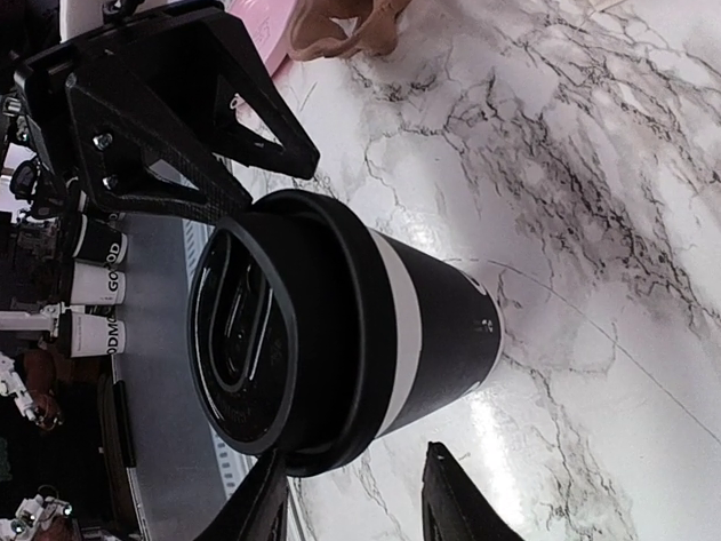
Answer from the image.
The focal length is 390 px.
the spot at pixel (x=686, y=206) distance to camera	12.6 centimetres
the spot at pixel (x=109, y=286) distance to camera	61.2 centimetres
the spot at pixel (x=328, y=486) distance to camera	24.5 centimetres
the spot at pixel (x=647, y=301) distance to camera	13.6 centimetres
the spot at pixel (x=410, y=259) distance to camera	12.3 centimetres
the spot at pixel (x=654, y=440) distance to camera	12.4 centimetres
